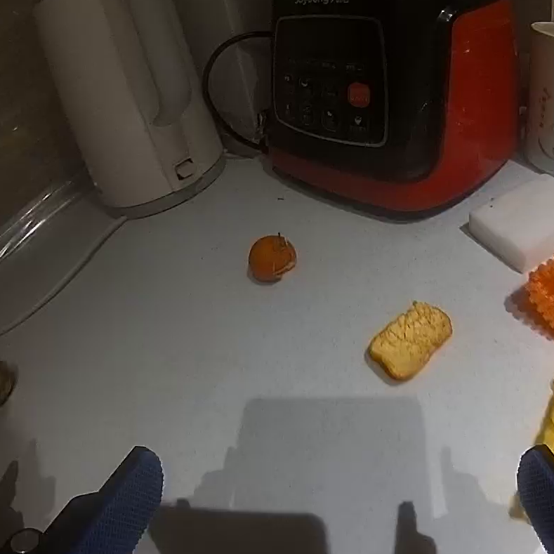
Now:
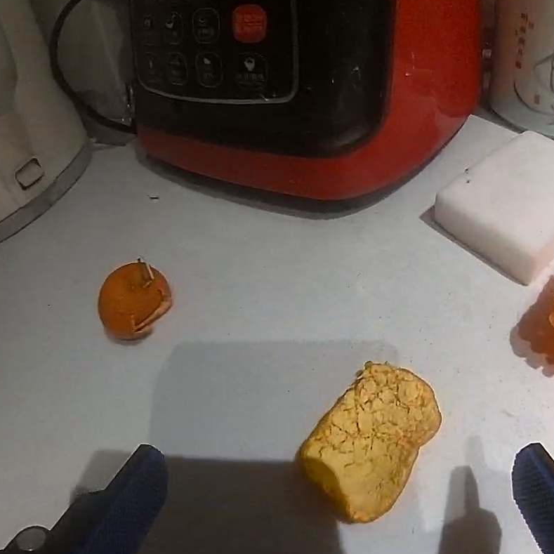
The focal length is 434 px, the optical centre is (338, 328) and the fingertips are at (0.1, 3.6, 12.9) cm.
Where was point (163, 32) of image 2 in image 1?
[299, 88]
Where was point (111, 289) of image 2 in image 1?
[261, 248]
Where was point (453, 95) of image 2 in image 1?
[493, 144]
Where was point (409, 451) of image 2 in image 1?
[431, 347]
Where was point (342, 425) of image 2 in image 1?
[396, 333]
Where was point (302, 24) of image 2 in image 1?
[391, 99]
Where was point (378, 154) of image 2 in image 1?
[435, 184]
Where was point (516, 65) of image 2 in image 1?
[540, 125]
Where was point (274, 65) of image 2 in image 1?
[373, 122]
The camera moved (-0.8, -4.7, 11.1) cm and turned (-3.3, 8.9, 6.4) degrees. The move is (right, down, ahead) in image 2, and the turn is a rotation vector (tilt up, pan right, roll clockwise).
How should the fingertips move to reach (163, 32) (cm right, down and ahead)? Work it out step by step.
Match in image 1: (299, 88)
Lens distortion: too large to triangulate
Depth by eye ~ 17.6 cm
Right of the camera ~ -9.3 cm
Down from the camera ~ -15.7 cm
Offset = (right, down, depth) - fingertips = (-9.3, -15.7, 17.6) - (0.1, 3.6, 12.9) = (-9.4, -19.3, 4.7) cm
Would closing now pinch that exact spot? no
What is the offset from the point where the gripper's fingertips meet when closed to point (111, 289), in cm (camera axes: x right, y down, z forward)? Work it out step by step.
Match in image 1: (261, 248)
Lens distortion: too large to triangulate
Depth by eye ~ 17.1 cm
Right of the camera ~ -9.9 cm
Down from the camera ~ -1.7 cm
Offset = (right, down, depth) - fingertips = (-9.9, -1.7, 17.1) - (0.1, 3.6, 12.9) = (-10.0, -5.3, 4.2) cm
Would closing now pinch that exact spot? no
